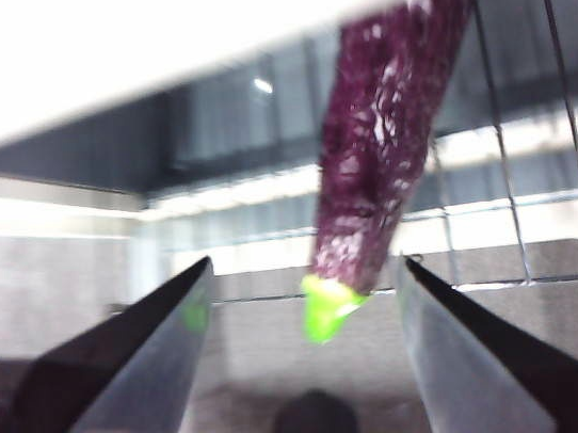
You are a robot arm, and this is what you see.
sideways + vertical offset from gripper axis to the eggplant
Right: 2.3 cm, then up: 2.6 cm.
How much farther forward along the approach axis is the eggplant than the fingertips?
Around 2.6 cm.
